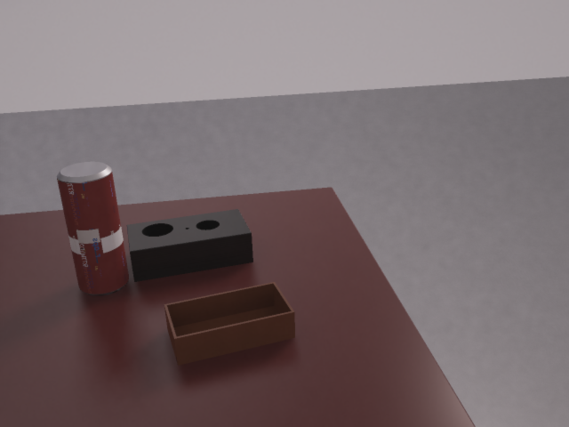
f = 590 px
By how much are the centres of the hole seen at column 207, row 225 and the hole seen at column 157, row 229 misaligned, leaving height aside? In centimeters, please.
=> 5.7 centimetres.
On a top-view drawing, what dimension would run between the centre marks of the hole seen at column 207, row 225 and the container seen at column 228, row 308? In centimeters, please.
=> 16.5 centimetres.
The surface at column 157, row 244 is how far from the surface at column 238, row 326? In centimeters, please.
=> 17.3 centimetres.
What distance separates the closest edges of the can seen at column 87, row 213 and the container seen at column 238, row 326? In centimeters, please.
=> 9.4 centimetres.
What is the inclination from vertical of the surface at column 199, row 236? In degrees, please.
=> 89°.
